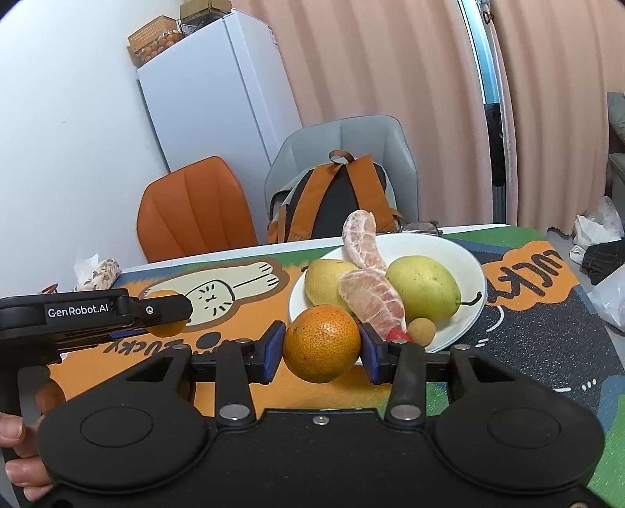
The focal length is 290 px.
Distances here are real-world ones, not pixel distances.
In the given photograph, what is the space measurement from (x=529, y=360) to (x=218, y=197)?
108.6cm

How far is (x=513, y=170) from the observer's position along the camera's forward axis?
124.6cm

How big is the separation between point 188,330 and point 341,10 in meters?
1.502

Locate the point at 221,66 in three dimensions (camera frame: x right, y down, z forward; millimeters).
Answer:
(-379, -730, 892)

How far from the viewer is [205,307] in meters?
0.416

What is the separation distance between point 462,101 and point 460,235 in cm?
116.7

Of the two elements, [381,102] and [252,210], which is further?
[381,102]

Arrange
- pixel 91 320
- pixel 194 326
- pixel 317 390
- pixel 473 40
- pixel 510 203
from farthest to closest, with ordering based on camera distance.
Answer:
pixel 510 203
pixel 473 40
pixel 194 326
pixel 317 390
pixel 91 320

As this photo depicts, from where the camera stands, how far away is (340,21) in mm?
1080

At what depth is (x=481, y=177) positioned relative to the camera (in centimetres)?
134.0

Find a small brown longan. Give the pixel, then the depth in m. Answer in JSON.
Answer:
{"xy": [421, 330], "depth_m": 0.241}

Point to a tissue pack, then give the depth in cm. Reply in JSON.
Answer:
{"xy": [101, 272], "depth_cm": 58.0}

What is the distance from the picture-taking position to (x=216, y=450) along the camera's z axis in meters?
0.044

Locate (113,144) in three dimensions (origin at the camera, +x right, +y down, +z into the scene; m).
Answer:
(-0.833, -0.454, 0.882)

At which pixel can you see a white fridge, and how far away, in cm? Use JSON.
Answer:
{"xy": [210, 98], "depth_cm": 96.8}

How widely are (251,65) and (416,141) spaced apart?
0.875 meters

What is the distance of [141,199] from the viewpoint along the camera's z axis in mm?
1038

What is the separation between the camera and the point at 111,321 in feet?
0.377

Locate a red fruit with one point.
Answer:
(398,334)

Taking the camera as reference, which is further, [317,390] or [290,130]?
[290,130]

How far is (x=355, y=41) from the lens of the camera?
1.126 metres
